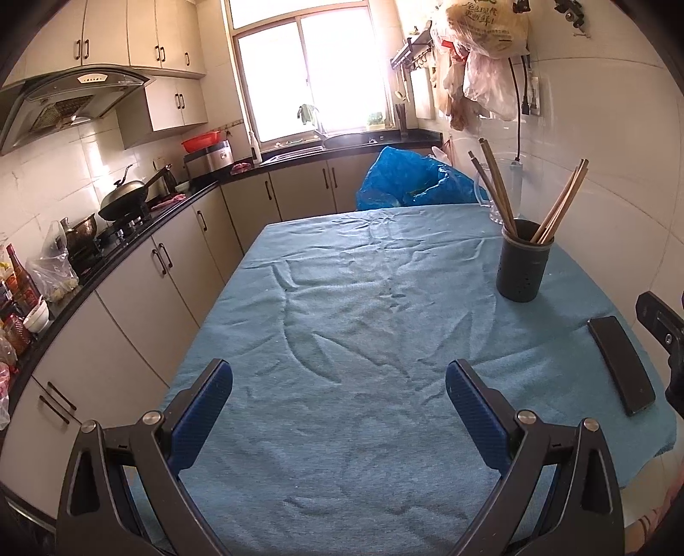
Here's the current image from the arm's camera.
How far away does the point at column 540, row 429 sit from the point where this was shot? In meters, please. Reply in plain English.
Somewhere near 0.054m.
How much further from the lens than the wrinkled blue cloth located at column 351, row 325 is the point at column 146, row 130? In meters, please. Reply in plain English.
The point at column 146, row 130 is 0.725m farther back.
What is the distance between the camera and the point at column 134, row 192? In meters, please. Reply in plain English.
The camera is 0.929m from the point at column 134, row 192.
How long would a straight line from the point at column 146, row 130 to the wrinkled blue cloth located at column 351, row 325 be? In meters, please. Reply in plain English.
Looks like 1.738m.
Which sits further from the lens, the point at column 487, row 395 or the point at column 248, row 131? Reply in plain English.
That would be the point at column 248, row 131.
From the camera, how far is the point at column 439, row 365? In meters, please. Reply in plain English.
The point at column 439, row 365 sits about 0.272m away.
